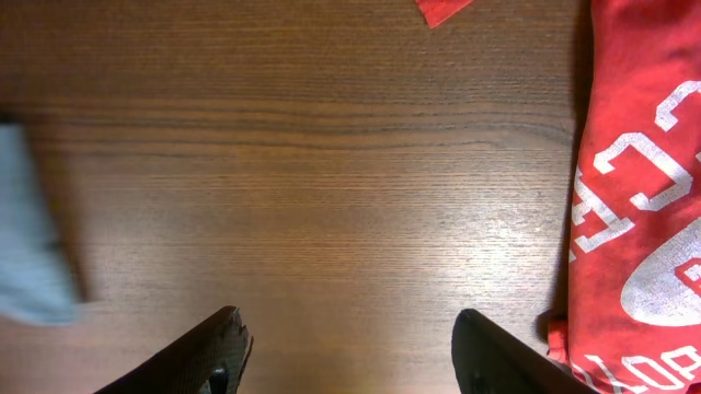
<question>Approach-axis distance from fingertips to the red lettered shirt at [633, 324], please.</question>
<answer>approximately 10.2 centimetres</answer>
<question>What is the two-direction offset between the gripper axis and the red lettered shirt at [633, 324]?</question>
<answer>right 18.4 centimetres and down 9.8 centimetres</answer>
